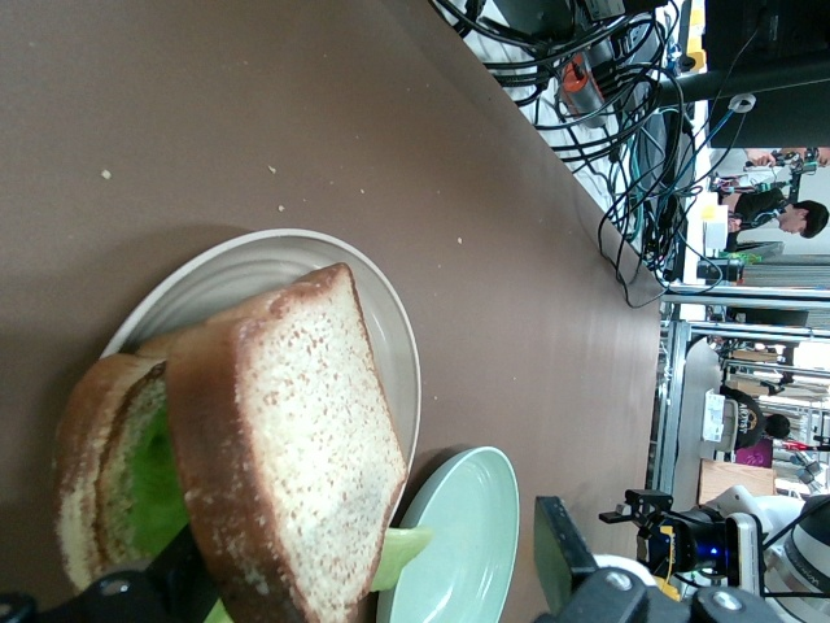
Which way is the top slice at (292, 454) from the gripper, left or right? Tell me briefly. Left, as far as I can tell.
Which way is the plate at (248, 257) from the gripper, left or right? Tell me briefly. Left, as far as I can tell.
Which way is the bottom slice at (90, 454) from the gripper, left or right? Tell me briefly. Left, as far as I can tell.
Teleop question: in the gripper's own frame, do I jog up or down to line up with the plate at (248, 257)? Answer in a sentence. Shift up.
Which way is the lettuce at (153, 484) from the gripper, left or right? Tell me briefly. Left, as far as I can tell.
